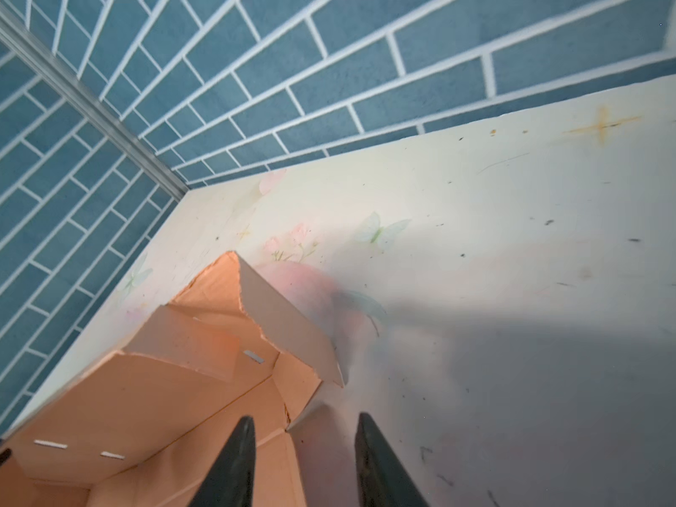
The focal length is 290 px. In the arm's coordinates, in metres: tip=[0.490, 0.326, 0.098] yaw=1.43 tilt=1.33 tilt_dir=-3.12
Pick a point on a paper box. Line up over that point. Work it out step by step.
Paper box: pixel (83, 440)
Going straight down, the gripper lands at: (389, 480)
Error right in the image ~ -0.185 m
Error up in the image ~ 0.032 m
Image right, in the arm's axes = (cos(yaw), sin(yaw)) = (cos(1.43), sin(1.43)) = (0.140, 0.990)
Image up, in the arm's axes = (-sin(yaw), cos(yaw)) = (-0.990, 0.140)
Move = error right * image right + error up * image up = -0.185 * (0.140, 0.990) + 0.032 * (-0.990, 0.140) = (-0.058, -0.179) m
Goal = tip + move = (0.490, 0.326) + (-0.058, -0.179) = (0.432, 0.147) m
Distance to move = sqrt((-0.058)**2 + (-0.179)**2) = 0.188 m
Lined up before the move (within 0.02 m)? 0.188 >= 0.02, so no
